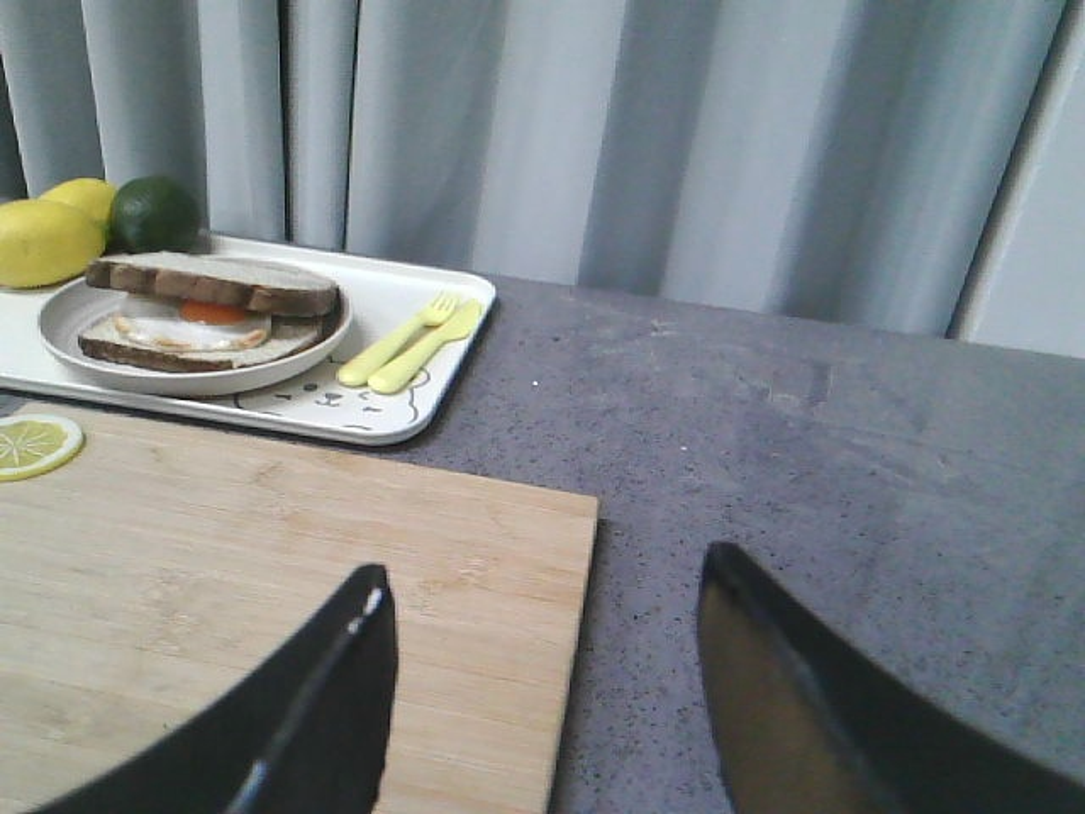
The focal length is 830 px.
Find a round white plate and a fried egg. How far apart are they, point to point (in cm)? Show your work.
Round white plate: pixel (77, 306), depth ≈ 57.4 cm
Fried egg: pixel (178, 326), depth ≈ 53.9 cm
Gap in the image plane ≈ 8.5 cm
Depth gap = 57.4 - 53.9 = 3.5 cm
Straight-line distance = √(gap in the image plane² + depth gap²) = √(8.5² + 3.5²) = 9.2 cm
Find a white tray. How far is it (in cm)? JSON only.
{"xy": [311, 406], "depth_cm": 52.2}
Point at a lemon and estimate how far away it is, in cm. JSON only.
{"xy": [39, 441], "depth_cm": 43.3}
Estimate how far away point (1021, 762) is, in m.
0.065
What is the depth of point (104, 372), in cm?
48.3
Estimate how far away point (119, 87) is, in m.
0.742
